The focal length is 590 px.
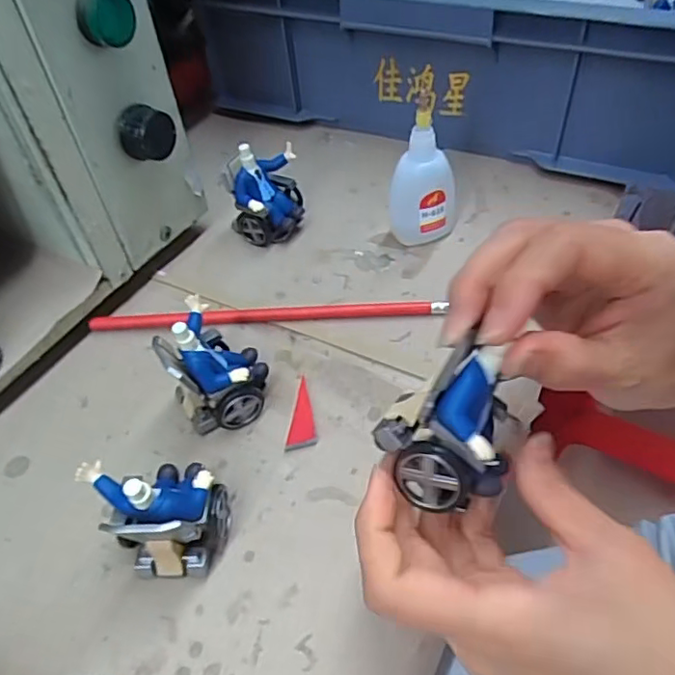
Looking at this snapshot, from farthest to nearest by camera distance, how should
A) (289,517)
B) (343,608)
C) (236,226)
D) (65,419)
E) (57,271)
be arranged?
(236,226) → (57,271) → (65,419) → (289,517) → (343,608)

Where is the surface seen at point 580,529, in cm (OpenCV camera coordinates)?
(8.4, 6.7, 20.8)

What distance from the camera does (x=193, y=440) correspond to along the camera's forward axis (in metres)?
0.320

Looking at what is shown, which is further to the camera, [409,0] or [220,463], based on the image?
[409,0]

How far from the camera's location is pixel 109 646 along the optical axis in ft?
0.835

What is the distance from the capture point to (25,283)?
39.3 cm

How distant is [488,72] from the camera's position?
41.9 centimetres

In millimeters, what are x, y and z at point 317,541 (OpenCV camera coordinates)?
(-9, 95, 278)

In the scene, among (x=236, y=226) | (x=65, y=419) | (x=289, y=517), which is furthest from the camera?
(x=236, y=226)

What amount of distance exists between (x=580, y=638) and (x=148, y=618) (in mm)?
180

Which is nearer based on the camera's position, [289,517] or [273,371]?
[289,517]

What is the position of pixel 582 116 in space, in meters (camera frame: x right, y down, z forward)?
(0.174, -0.157, 0.423)

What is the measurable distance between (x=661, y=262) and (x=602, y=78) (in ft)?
0.819

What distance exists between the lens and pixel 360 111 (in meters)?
0.504

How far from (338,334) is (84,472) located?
163 mm

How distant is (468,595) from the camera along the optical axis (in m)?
0.183

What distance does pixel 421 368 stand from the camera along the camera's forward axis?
0.337 m

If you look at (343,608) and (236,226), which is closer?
(343,608)

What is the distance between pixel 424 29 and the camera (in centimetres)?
41.1

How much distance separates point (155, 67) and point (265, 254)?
135mm

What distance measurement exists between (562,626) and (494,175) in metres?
0.363

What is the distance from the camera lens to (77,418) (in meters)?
0.337

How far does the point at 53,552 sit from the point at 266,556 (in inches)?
4.10
